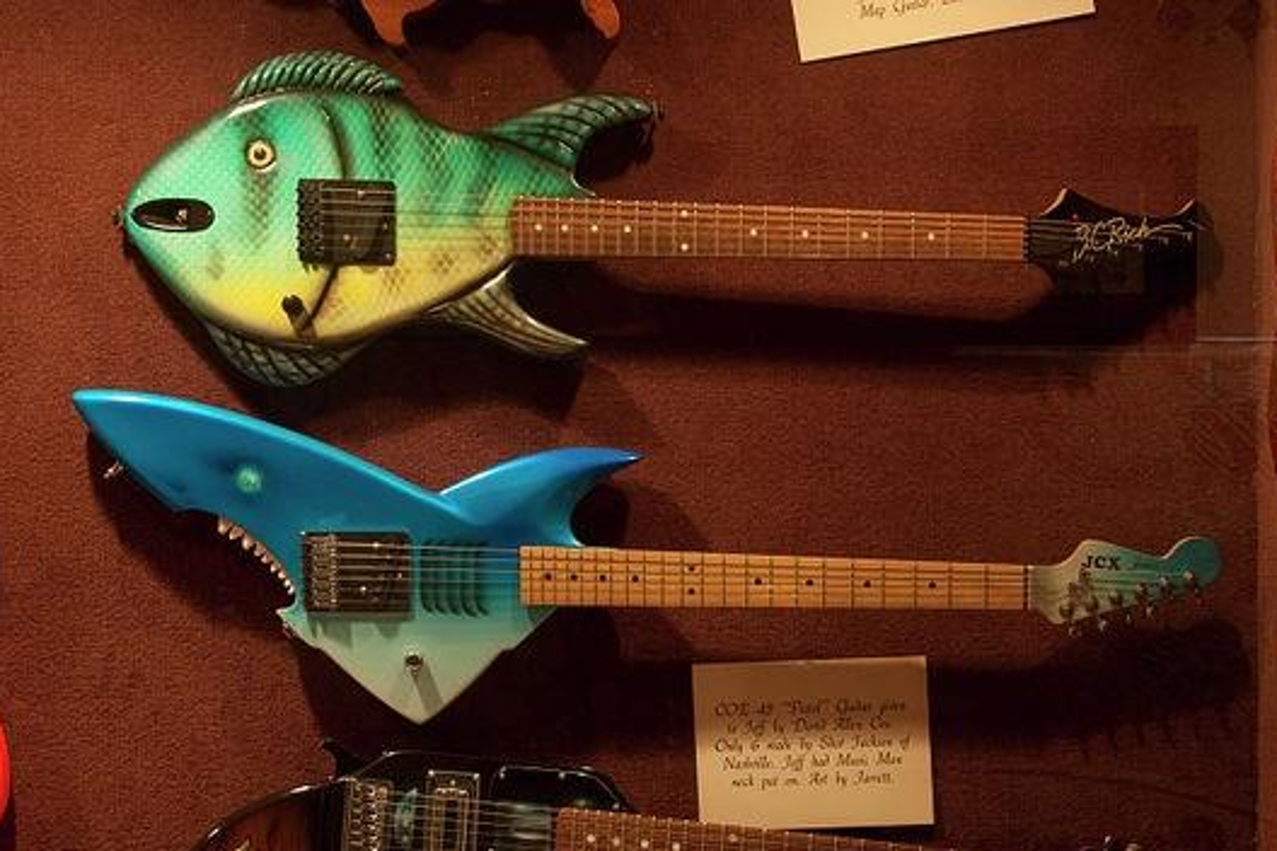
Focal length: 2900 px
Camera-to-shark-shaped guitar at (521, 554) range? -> 2.60 m
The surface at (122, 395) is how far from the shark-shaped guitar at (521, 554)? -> 0.39 m
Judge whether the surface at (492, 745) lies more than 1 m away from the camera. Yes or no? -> Yes
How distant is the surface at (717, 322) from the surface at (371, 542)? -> 0.39 m
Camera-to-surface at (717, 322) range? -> 2.70 m
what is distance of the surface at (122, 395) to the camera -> 2.63 m
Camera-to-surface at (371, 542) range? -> 2.60 m
